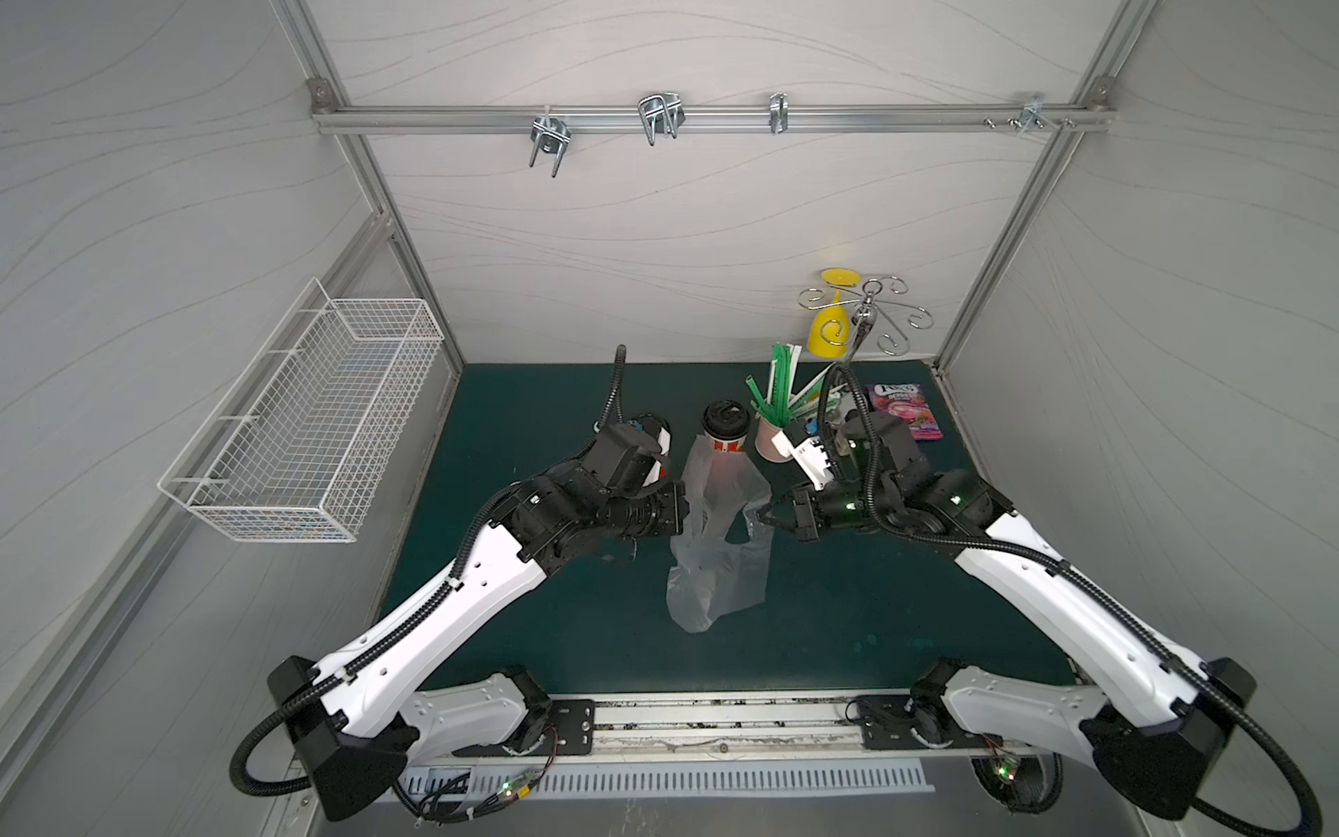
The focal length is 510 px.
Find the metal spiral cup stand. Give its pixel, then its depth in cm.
(869, 308), 92.5 cm
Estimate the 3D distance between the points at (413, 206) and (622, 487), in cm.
77.4
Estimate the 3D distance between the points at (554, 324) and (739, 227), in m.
0.483
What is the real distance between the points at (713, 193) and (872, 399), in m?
0.570
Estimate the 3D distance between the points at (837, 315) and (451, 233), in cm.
78.7
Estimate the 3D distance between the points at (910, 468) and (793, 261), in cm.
64.8
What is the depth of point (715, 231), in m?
1.008
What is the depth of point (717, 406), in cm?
92.2
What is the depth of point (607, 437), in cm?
51.8
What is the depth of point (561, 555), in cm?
47.1
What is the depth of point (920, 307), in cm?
94.0
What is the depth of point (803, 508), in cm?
60.3
